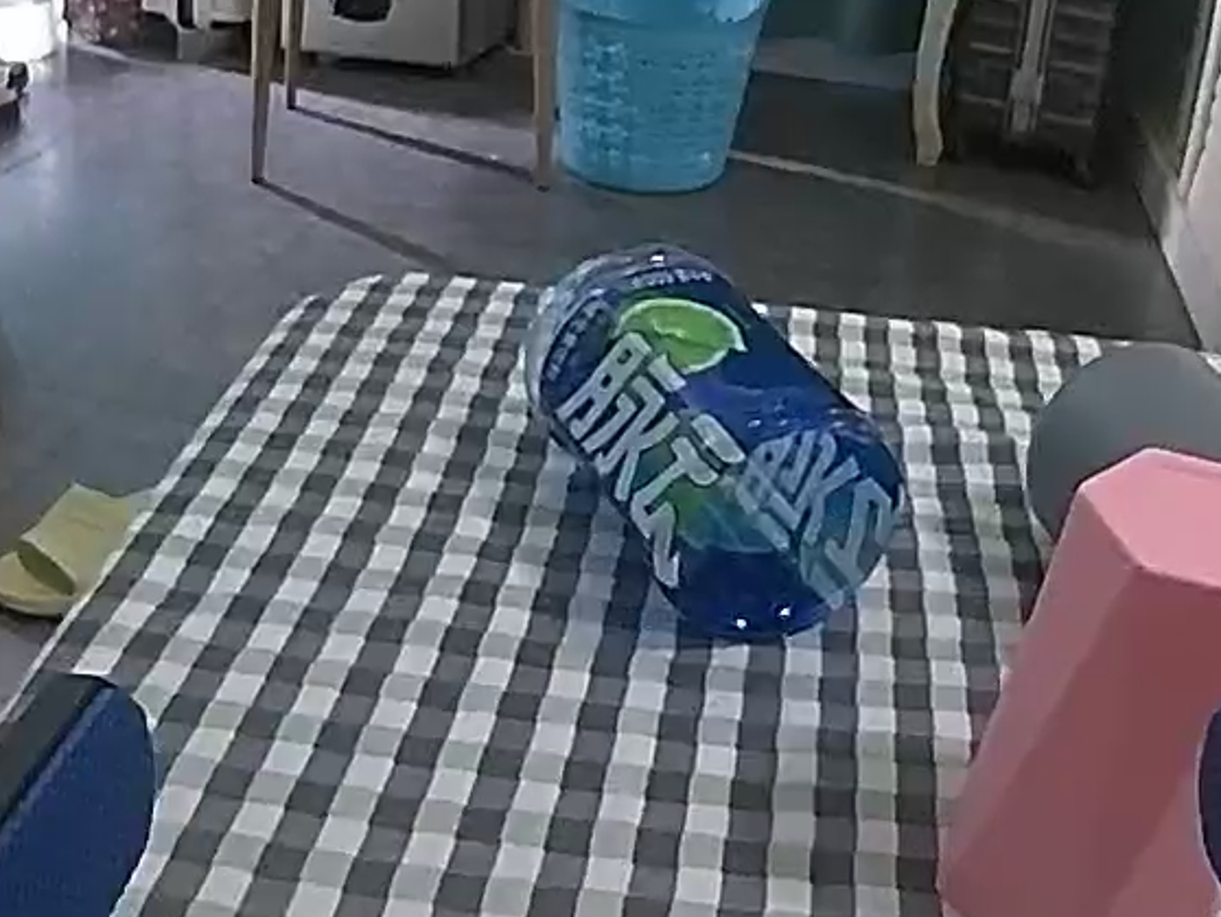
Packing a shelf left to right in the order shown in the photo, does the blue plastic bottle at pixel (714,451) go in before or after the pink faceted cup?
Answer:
before
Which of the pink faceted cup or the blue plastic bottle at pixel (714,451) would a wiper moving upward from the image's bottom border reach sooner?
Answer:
the pink faceted cup
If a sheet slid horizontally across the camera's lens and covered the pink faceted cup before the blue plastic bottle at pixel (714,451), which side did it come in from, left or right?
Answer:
right
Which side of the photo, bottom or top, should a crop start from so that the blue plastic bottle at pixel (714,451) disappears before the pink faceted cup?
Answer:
top
